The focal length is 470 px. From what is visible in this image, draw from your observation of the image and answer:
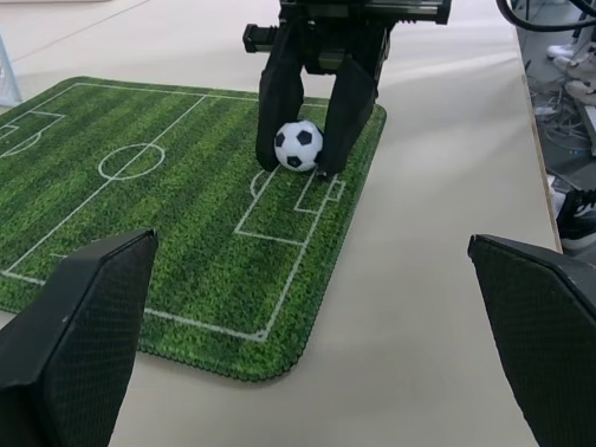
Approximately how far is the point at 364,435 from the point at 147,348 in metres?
0.07

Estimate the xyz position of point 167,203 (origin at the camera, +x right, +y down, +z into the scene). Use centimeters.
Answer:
(-5.8, -0.9, 20.6)

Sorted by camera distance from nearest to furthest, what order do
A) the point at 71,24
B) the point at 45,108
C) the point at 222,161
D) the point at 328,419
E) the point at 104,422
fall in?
the point at 104,422 < the point at 328,419 < the point at 222,161 < the point at 45,108 < the point at 71,24

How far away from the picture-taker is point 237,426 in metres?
0.12

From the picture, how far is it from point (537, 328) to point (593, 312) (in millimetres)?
13

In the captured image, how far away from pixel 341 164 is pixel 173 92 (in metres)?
0.16

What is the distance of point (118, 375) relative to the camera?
81 mm

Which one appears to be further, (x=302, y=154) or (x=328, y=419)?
(x=302, y=154)

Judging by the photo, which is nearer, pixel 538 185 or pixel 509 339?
pixel 509 339

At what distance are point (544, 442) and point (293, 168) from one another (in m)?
0.15

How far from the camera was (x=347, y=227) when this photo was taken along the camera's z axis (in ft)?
0.63

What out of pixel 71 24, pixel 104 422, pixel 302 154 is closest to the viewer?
pixel 104 422

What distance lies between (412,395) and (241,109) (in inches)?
8.09

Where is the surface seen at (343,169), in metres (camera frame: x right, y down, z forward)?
(0.020, -0.024, 0.206)

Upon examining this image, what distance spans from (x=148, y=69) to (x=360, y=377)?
30.6 centimetres

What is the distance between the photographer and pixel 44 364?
58mm

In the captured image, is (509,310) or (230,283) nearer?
(509,310)

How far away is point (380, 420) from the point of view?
0.12m

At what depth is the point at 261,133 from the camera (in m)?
0.21

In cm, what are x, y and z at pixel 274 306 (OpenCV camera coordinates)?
(-0.8, 2.8, 15.6)

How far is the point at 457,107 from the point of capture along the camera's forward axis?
11.34 inches

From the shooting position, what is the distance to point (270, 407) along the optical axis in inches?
5.09

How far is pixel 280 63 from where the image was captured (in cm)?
21.4
